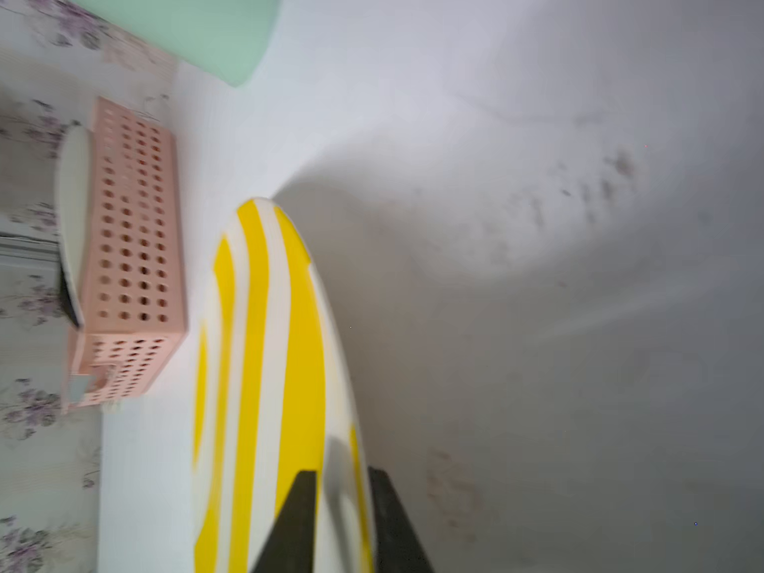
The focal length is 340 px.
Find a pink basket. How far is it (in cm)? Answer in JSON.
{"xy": [130, 337], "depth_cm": 29.0}
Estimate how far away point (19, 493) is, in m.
0.621
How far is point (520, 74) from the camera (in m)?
0.104
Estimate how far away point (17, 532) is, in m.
0.602
